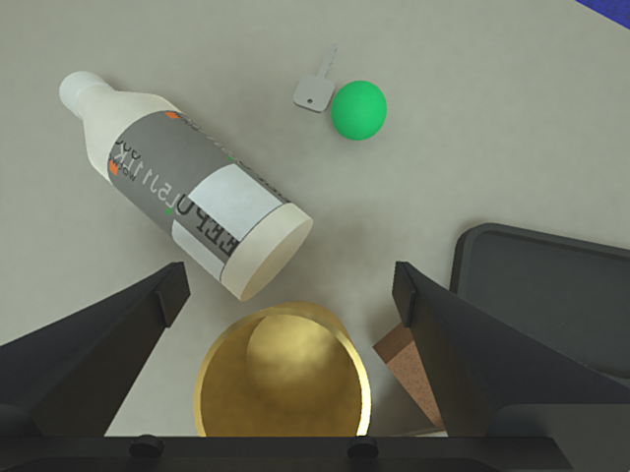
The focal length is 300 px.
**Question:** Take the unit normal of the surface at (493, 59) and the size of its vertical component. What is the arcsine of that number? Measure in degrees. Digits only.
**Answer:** 90

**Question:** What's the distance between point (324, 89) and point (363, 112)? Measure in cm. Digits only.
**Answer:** 5.7

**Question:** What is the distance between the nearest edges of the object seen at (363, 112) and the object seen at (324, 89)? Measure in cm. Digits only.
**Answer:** 1.2

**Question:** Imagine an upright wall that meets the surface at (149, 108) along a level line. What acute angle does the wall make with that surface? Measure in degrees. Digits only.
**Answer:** 55

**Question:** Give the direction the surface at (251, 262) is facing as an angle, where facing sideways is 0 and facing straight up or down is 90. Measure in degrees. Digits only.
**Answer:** 74

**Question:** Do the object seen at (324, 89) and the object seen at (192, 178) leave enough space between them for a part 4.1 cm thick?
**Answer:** yep

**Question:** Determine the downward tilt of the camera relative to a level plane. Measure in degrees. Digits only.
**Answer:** 80

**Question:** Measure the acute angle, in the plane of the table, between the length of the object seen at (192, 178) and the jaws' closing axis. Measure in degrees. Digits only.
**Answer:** 40

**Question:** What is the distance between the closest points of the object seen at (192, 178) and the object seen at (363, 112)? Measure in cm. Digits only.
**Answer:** 6.3

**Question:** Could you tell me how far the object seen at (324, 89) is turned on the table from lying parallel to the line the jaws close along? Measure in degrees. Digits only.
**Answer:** 68

